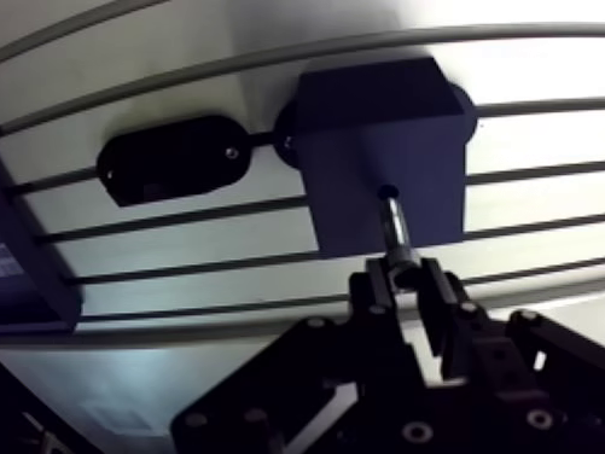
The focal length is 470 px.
Question: Which is nearer to us in this shot, the black oval holder at column 173, row 158 or the dark block at column 384, row 134?
Answer: the dark block

Question: Identify the one closer to the camera: the spot at pixel column 413, row 123 or the spot at pixel column 500, row 252.
Answer: the spot at pixel column 413, row 123

Question: the camera and the spot at pixel column 377, row 187 more than 5 inches apart?
Answer: yes

Question: Give the depth of the spot at pixel column 63, row 292 relative to the camera. Round it.
Answer: about 14 inches

Question: Depth estimate for the spot at pixel column 303, row 230, please. Round it.
Answer: about 13 inches

Question: depth of the spot at pixel column 251, row 281
Round it.
Answer: about 14 inches

